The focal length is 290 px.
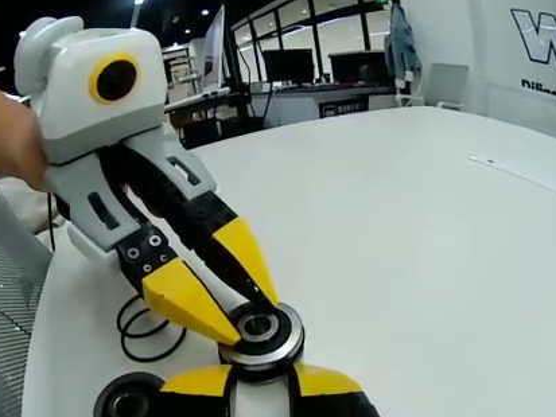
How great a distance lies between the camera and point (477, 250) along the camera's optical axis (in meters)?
0.182

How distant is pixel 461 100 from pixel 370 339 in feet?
7.561

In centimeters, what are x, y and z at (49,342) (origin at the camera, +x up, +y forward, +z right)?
(-9.3, 13.7, -16.2)

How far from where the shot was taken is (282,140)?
0.574 meters

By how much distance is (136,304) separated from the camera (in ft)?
0.572

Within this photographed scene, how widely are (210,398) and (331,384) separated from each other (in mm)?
42

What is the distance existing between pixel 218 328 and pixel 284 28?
480.0cm

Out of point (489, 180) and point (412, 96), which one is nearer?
point (489, 180)

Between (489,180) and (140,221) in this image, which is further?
(489,180)

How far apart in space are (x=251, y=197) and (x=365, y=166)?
16.7cm

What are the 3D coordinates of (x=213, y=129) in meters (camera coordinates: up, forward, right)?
(0.819, 2.805, -0.650)

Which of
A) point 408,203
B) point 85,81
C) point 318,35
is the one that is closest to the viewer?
point 85,81

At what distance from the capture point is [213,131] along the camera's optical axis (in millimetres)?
2806

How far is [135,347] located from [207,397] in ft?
0.312

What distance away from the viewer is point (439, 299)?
14.8 centimetres

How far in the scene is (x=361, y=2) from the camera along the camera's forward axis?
9.072 ft

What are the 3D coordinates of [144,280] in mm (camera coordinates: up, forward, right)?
(-30, 110, -57)

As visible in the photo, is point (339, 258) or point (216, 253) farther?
point (339, 258)

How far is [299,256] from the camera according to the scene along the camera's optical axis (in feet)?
0.682

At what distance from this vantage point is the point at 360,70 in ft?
7.824

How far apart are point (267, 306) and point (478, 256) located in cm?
16.5

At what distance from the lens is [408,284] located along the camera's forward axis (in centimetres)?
16.4

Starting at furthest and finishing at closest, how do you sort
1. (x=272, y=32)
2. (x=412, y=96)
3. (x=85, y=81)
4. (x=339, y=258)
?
(x=272, y=32) > (x=412, y=96) > (x=339, y=258) > (x=85, y=81)
